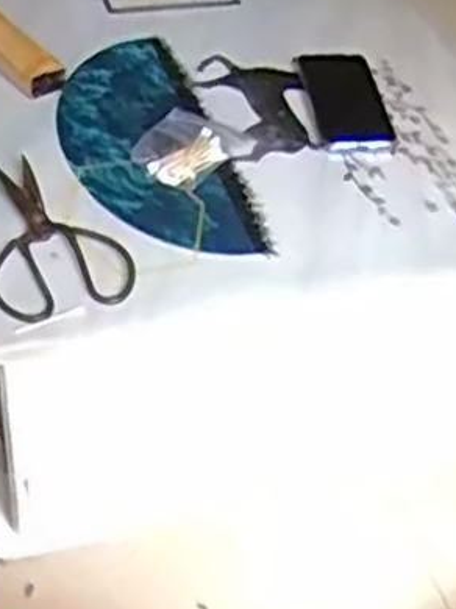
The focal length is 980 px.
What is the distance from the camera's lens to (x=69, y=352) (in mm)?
785

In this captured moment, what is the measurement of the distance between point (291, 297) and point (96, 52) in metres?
0.417

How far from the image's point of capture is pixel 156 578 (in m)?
1.030

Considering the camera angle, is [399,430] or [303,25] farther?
[303,25]

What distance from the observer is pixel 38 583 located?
3.434ft

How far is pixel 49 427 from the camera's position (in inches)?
33.86

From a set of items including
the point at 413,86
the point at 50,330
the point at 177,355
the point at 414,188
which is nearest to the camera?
the point at 50,330

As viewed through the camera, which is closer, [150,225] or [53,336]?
[53,336]

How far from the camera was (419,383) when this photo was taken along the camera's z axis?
95.0cm

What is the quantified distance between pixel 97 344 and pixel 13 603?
401 mm

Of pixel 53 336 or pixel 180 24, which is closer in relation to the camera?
pixel 53 336

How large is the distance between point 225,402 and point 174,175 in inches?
8.43

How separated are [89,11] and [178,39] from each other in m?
0.113

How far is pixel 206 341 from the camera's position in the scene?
2.755ft

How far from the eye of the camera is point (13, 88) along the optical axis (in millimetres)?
971

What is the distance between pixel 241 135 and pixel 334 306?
8.66 inches

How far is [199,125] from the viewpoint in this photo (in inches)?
38.07

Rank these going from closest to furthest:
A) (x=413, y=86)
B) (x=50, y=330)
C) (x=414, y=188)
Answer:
(x=50, y=330), (x=414, y=188), (x=413, y=86)

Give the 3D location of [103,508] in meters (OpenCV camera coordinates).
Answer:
(-0.122, 0.200, 0.953)

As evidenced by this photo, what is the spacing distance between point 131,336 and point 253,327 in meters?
0.111

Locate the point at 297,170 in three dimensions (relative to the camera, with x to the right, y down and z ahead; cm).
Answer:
(6.6, -12.7, 94.2)

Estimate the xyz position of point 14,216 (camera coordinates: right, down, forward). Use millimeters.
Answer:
(-184, -76, 845)

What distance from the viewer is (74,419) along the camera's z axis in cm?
85.6
